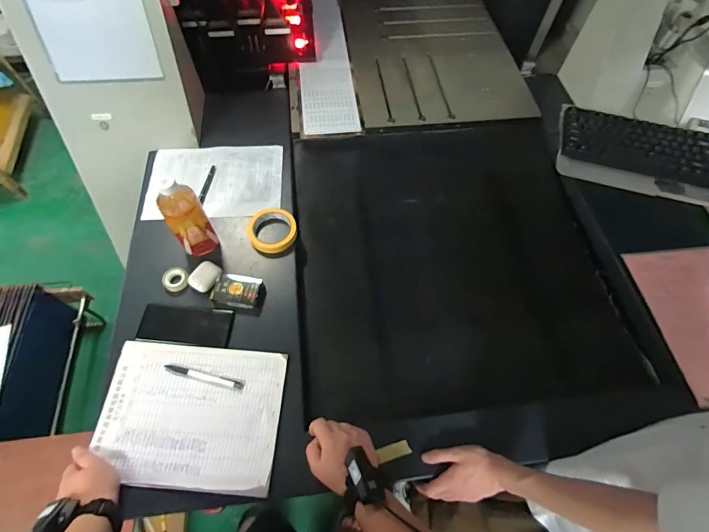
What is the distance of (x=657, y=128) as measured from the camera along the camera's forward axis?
0.75 metres

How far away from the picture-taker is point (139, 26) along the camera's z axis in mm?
811

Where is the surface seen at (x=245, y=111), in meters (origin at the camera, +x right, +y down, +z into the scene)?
(-0.276, -0.392, 0.939)

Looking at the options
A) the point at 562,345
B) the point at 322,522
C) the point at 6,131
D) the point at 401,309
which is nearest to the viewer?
the point at 401,309

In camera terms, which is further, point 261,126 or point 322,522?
point 322,522

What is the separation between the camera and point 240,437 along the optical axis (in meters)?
0.59

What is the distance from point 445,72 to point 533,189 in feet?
1.36

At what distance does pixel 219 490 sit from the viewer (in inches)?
21.10

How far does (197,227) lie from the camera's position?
685 mm

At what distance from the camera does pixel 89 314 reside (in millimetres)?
1489

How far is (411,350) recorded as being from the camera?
27.12 inches

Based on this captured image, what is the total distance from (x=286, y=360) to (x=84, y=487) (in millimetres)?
322

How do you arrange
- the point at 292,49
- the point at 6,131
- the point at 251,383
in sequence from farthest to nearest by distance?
1. the point at 6,131
2. the point at 292,49
3. the point at 251,383

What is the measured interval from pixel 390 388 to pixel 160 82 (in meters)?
0.79

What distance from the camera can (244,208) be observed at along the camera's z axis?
823 millimetres

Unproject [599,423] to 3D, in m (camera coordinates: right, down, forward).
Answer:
(0.473, 0.304, 0.716)

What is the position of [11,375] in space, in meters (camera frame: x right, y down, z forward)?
(-1.055, 0.336, 1.140)

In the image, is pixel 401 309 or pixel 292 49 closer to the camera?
pixel 401 309

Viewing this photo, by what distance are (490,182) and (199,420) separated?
81.3cm

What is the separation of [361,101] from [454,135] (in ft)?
0.85

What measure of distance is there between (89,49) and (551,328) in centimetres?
119.0

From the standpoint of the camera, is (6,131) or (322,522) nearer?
(322,522)

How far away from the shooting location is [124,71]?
85.8 centimetres
